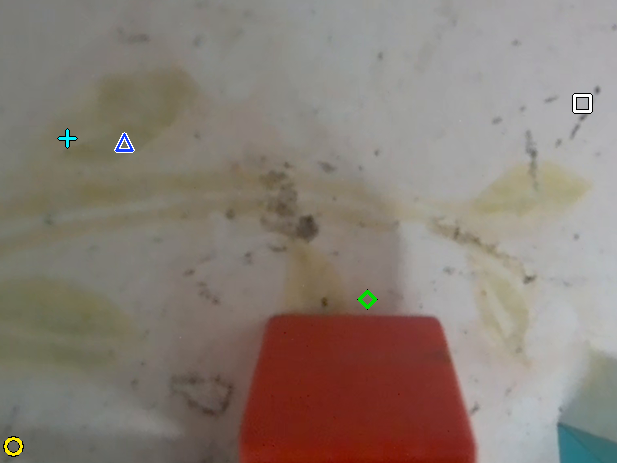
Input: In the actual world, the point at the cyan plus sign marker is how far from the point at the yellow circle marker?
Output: 0.045 m
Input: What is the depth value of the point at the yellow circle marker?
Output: 0.087 m
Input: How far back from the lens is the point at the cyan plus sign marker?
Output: 0.075 m
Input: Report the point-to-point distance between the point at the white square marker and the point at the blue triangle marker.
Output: 0.083 m
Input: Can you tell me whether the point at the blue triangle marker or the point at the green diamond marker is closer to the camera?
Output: the point at the blue triangle marker
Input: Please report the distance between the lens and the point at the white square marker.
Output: 0.101 m
